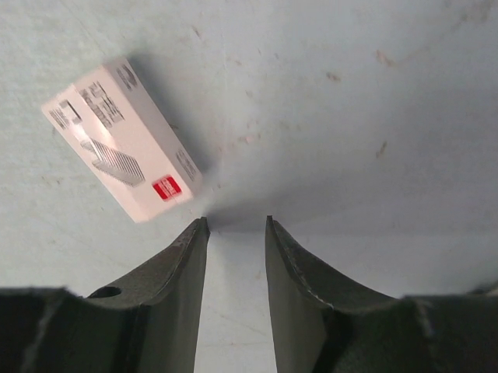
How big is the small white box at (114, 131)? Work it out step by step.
Physical size ≈ 5.2 cm
Opposite edges: (80, 79), (165, 209)
Apparent size = √((165 - 80)² + (209 - 79)²) = 155 px
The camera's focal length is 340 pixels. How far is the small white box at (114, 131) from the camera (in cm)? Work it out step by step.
Distance = focal length × physical size / apparent size = 340 × 5.2 / 155 = 11.4 cm
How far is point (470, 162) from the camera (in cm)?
14.0
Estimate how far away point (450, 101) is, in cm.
12.7
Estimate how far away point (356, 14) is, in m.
0.112
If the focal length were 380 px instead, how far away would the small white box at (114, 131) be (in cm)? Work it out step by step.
Distance = focal length × physical size / apparent size = 380 × 5.2 / 155 = 12.7 cm
